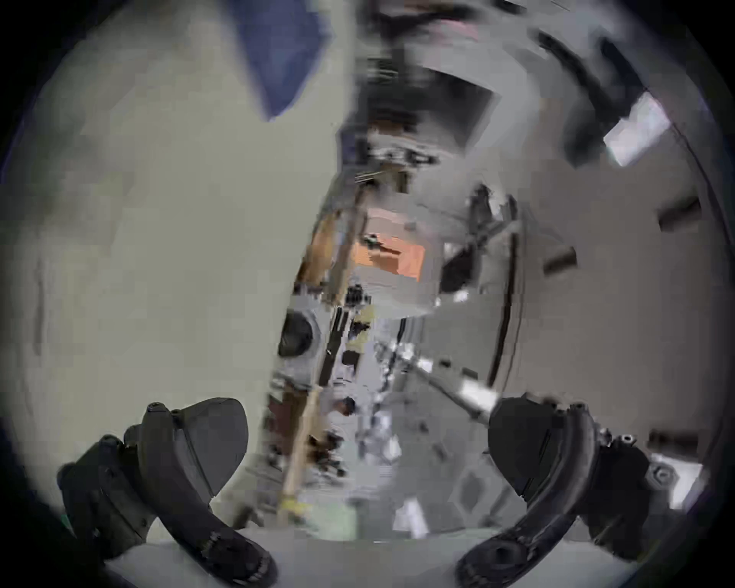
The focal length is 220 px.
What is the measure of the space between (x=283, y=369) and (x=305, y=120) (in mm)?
1437

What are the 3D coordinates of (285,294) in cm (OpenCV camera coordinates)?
(-35.7, 0.0, 90.8)

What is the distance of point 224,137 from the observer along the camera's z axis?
256 mm

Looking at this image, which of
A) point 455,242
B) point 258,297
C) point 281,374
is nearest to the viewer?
point 258,297

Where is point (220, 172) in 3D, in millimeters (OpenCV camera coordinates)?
(-265, -220, 293)

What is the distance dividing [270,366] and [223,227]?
0.822 meters

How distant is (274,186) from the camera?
491mm

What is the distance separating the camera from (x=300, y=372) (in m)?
1.396

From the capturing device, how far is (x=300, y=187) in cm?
64.2

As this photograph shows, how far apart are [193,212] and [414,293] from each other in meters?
6.321

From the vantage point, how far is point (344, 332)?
4.801ft

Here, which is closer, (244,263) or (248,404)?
(244,263)

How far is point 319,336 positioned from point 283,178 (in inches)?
43.40

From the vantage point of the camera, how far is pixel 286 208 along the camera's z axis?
612mm

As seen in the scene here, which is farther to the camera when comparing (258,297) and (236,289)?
(258,297)

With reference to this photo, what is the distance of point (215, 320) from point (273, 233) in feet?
0.995

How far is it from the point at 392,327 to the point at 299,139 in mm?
7643

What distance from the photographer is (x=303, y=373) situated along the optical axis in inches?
54.98

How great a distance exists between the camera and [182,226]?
0.261 meters

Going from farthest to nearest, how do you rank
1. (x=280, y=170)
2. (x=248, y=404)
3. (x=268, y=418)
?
1. (x=268, y=418)
2. (x=248, y=404)
3. (x=280, y=170)

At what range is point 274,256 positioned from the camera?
2.194 feet

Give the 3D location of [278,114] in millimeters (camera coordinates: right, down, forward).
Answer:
(-198, -400, 350)

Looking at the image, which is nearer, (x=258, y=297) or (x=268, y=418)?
(x=258, y=297)
